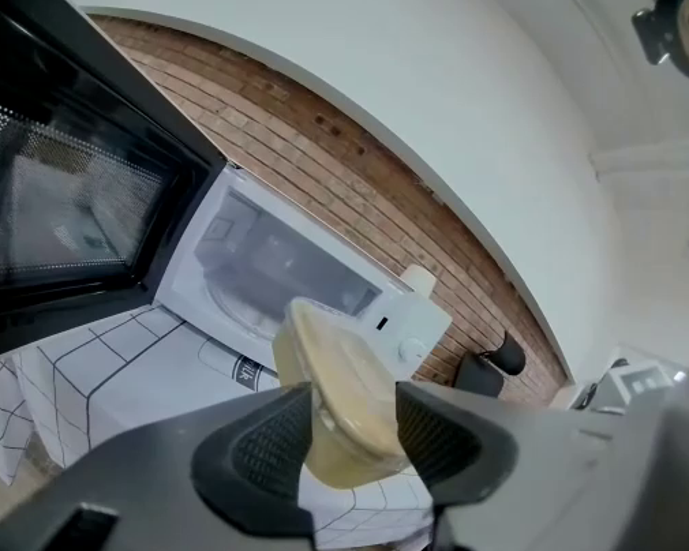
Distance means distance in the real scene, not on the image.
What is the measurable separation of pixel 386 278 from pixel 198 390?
0.305 metres

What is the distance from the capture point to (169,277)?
251mm

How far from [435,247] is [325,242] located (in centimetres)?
68.6

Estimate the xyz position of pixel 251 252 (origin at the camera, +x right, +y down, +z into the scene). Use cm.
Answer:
(-25.1, -6.2, 53.0)

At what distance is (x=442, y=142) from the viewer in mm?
626

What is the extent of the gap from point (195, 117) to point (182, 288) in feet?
2.492

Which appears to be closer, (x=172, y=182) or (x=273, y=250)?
(x=172, y=182)

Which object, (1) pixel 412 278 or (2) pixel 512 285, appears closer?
(1) pixel 412 278

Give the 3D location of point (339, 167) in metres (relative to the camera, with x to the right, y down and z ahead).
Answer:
(-0.021, -0.400, 0.710)

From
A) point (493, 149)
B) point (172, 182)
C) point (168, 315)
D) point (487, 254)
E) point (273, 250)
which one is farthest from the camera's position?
point (487, 254)

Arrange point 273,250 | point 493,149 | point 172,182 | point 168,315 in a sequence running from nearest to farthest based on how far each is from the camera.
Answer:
point 172,182 < point 168,315 < point 273,250 < point 493,149

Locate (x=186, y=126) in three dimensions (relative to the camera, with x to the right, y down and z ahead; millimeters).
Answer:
(-148, -141, 141)

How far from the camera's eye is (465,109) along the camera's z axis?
619 mm

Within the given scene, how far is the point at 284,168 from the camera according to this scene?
67.6 cm

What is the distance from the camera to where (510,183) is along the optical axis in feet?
2.320

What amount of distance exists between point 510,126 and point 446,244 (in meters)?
0.659

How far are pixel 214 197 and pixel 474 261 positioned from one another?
1016 mm

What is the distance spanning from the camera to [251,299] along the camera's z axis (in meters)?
0.426

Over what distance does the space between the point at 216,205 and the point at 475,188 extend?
0.832 m

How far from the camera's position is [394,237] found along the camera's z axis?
0.790 m

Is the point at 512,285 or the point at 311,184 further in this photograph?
the point at 512,285

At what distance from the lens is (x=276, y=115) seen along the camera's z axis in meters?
0.635

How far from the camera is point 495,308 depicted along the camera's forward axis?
96.3 cm
